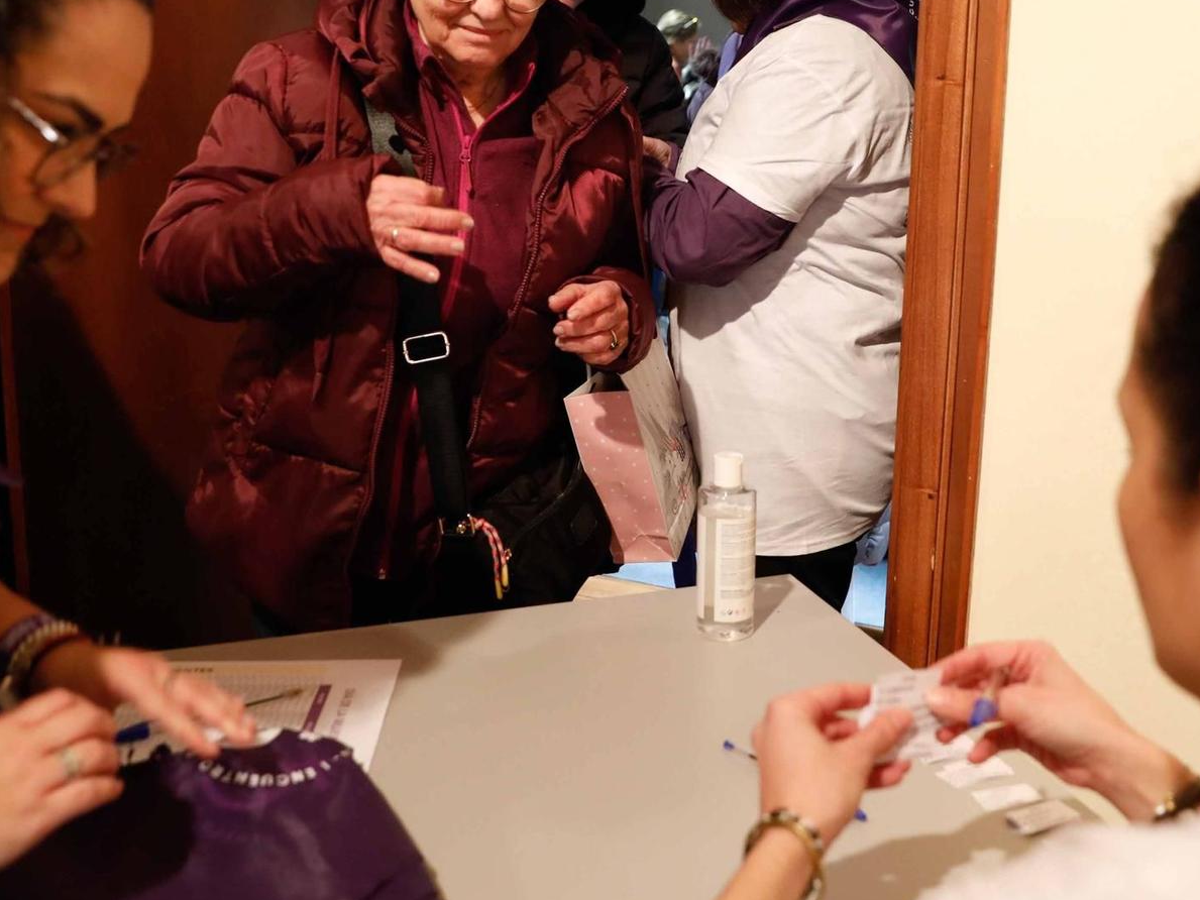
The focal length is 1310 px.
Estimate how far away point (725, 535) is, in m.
1.396
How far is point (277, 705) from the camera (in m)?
1.253
